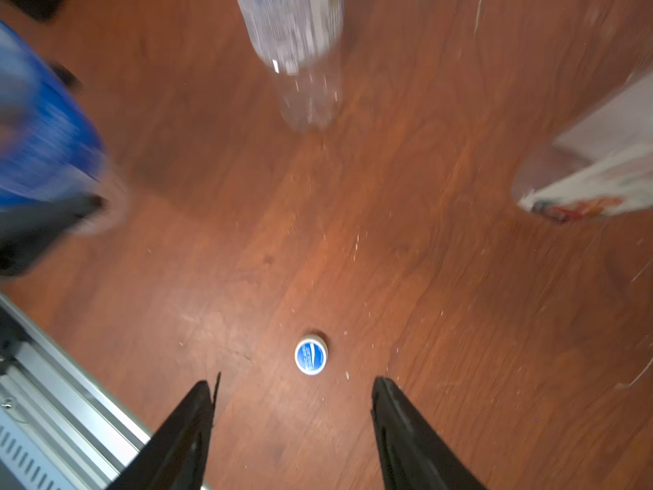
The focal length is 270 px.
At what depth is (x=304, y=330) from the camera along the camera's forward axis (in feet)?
0.89

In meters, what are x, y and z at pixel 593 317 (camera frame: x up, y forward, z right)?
(-0.058, 0.265, 0.227)

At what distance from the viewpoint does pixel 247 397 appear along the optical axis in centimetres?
26.7

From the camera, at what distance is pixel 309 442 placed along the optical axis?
261 millimetres

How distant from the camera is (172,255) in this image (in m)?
0.28

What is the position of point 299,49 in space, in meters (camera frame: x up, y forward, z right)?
(0.118, 0.175, -0.018)

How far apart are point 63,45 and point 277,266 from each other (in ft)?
1.32

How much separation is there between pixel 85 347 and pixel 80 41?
14.33 inches

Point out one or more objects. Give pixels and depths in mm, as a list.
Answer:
- white-labelled bottle (299, 54): 179 mm
- squarish bottle (617, 170): 177 mm

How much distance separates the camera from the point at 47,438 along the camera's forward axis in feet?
0.89

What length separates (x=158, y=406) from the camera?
0.27m

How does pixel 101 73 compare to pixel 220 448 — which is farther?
pixel 101 73

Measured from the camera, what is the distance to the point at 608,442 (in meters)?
0.26

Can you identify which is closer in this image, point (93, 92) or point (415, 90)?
point (415, 90)

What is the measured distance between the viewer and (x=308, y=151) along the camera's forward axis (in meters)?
0.29

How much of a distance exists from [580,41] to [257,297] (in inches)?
15.33

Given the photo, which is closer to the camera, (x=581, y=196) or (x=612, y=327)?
(x=581, y=196)

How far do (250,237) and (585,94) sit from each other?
1.127 feet
